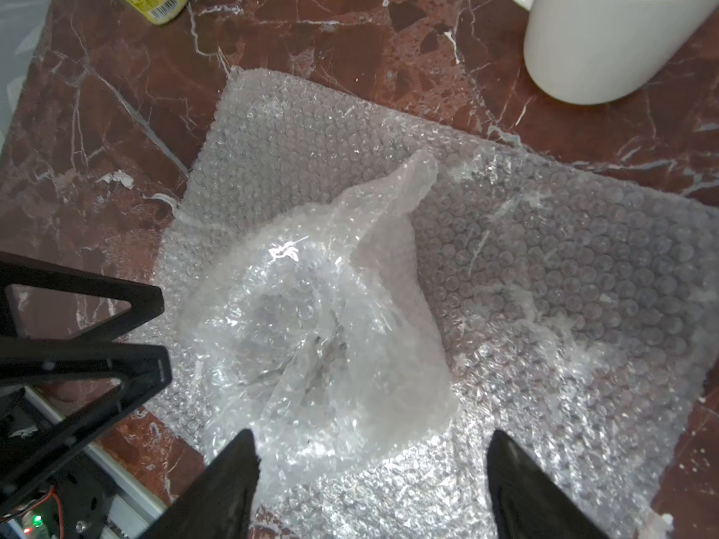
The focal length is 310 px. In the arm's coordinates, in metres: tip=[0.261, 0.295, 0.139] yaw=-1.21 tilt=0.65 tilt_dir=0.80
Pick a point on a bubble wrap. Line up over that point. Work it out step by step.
Bubble wrap: pixel (581, 275)
Spot straight below the gripper: (426, 365)
Offset right in the picture ≈ 0.099 m
Offset up in the picture ≈ 0.058 m
Picture right, in the arm's axes = (cos(yaw), sin(yaw)) = (cos(-1.21), sin(-1.21)) = (0.353, -0.936)
Picture up, in the arm's axes = (-sin(yaw), cos(yaw)) = (0.936, 0.353)
Move = offset right × picture right + offset up × picture up = 0.099 × (0.353, -0.936) + 0.058 × (0.936, 0.353) = (0.089, -0.072) m
Goal = tip + move = (0.261, 0.295) + (0.089, -0.072) = (0.350, 0.223) m
Length of the move = √(0.089² + (-0.072)²) = 0.114 m
Lined up before moving (within 0.02 m)? 0.114 ≥ 0.02, so no
